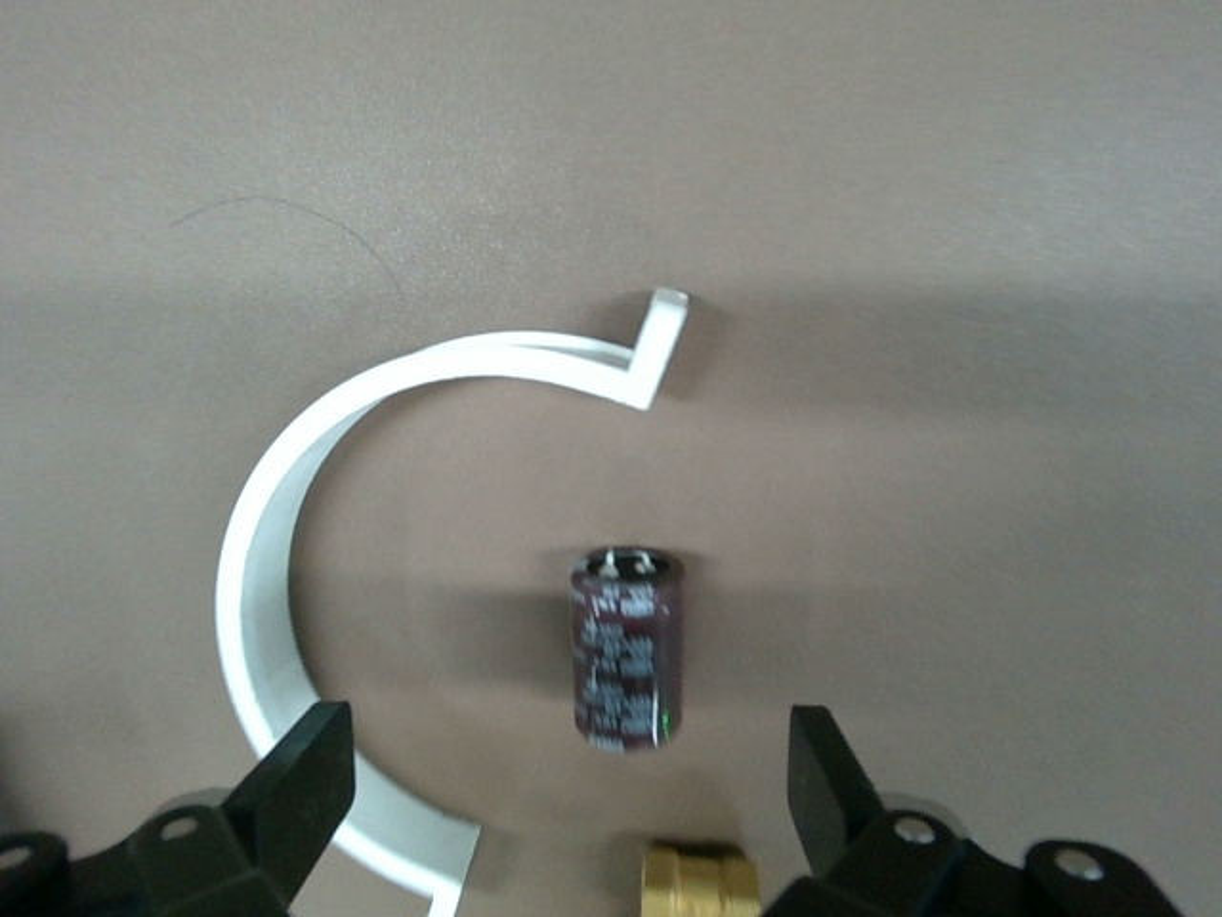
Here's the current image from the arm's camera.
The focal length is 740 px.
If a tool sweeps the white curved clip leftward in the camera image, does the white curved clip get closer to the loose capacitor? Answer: no
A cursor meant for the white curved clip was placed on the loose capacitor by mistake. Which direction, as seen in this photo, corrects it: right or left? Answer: left
